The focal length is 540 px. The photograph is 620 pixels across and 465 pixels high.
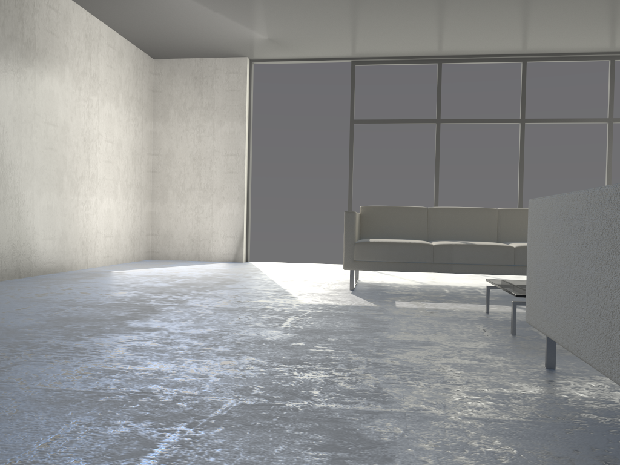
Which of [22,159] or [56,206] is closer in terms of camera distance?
[22,159]

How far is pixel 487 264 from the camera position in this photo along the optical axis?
12.7ft

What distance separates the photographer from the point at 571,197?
4.78ft

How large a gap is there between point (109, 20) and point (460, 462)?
5565 mm

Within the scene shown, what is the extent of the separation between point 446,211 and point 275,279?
5.13ft

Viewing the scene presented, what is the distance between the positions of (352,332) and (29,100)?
3.50 metres

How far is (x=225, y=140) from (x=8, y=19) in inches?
111

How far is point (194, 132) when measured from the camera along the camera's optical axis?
662 cm

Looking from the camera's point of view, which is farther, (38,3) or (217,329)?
(38,3)

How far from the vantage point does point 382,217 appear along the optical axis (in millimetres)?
4546

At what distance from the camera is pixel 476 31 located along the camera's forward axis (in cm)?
551

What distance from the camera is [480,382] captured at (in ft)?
5.57

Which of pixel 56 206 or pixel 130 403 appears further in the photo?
pixel 56 206

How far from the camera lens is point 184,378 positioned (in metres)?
1.67

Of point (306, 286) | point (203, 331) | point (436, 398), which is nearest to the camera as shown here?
point (436, 398)

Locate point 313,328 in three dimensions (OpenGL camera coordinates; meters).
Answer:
(0.02, -0.45, -2.52)

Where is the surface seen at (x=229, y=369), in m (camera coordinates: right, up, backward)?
(-0.27, -0.45, -1.78)

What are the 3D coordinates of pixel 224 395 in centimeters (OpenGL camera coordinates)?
(-24, -46, -151)

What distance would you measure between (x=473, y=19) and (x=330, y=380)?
15.0 ft

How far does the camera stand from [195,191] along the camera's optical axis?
6630mm

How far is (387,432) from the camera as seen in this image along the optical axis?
1.27 meters

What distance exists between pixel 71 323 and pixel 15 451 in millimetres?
1489

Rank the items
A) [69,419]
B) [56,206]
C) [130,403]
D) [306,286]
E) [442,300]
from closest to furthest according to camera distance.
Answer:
[69,419] < [130,403] < [442,300] < [306,286] < [56,206]
